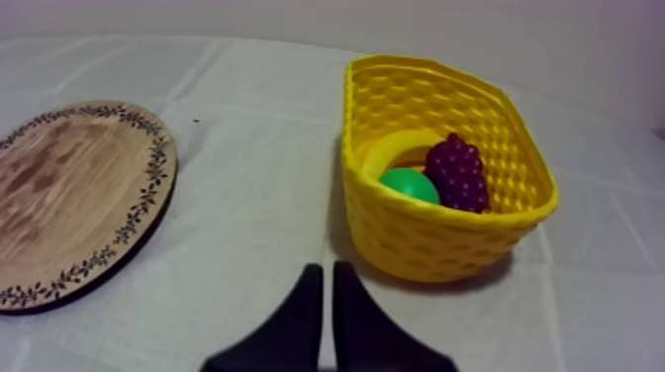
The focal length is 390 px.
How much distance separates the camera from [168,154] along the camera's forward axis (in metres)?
0.371

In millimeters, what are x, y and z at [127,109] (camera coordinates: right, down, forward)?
(-271, -98, 421)

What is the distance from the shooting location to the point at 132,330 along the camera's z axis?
248 mm

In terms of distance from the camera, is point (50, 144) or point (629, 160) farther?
point (629, 160)

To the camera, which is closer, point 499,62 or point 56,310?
point 56,310

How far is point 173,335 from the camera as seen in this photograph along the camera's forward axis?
25.4 centimetres

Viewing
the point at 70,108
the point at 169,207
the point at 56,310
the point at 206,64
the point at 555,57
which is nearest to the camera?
the point at 56,310

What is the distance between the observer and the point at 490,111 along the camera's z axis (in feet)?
1.302

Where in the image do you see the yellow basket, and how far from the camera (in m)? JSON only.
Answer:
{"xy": [446, 242], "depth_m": 0.264}

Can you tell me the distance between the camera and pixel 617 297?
0.330 m

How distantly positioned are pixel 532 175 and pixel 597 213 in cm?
19.5

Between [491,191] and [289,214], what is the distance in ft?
0.670

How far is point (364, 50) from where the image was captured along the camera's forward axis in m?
0.623

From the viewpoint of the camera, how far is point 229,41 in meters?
0.599

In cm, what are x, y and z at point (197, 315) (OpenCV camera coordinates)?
(-11.2, 9.8, 27.0)

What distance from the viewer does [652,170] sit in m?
0.531

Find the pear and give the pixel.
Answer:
[408,185]

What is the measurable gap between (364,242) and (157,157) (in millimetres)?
232

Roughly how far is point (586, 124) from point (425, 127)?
1.266 ft
